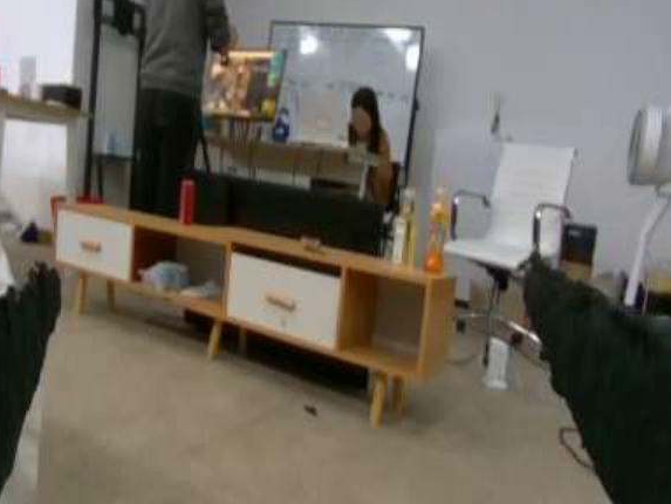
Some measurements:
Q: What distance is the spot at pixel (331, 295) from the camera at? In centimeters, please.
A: 188.1
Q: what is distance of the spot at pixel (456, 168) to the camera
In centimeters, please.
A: 467.2
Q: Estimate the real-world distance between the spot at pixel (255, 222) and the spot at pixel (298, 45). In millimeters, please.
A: 3017
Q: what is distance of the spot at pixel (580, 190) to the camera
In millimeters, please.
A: 4323
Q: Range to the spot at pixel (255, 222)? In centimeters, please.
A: 226.2
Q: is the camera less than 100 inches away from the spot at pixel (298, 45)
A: No.
